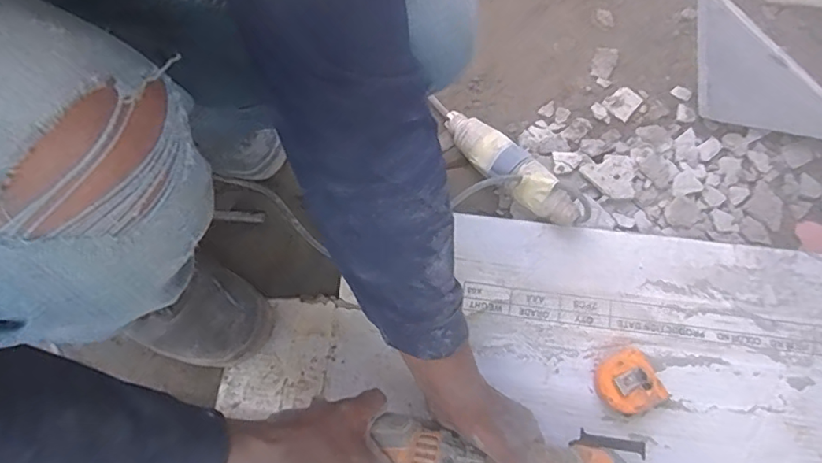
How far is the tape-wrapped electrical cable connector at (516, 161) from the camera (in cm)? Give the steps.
Opposite edges: (447, 113), (579, 218)
Real span ≈ 18.8 cm
Span in the image = √((579 - 447)² + (218 - 113)²) = 169 px
Focal length ≈ 530 px
Depth = focal length × real span / span in the image = 530 × 18.8 / 169 = 59.0 cm
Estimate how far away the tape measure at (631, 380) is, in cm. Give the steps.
Opposite edges: (609, 355), (644, 412)
Real span ≈ 6.8 cm
Span in the image = √((644 - 609)² + (412 - 355)²) = 67 px
Depth = focal length × real span / span in the image = 530 × 6.8 / 67 = 53.8 cm
